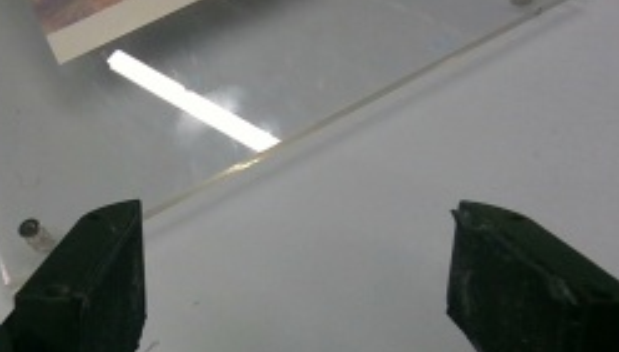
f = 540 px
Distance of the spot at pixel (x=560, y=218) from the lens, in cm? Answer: It's 17.4 cm away.
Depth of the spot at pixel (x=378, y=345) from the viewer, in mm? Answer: Roughly 151 mm.
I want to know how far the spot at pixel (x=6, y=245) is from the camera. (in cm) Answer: Close to 19.5 cm.
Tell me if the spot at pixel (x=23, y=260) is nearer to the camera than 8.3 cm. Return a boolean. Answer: False
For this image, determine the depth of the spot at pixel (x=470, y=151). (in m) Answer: Maybe 0.198 m.
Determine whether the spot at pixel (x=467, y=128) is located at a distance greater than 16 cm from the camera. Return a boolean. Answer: True
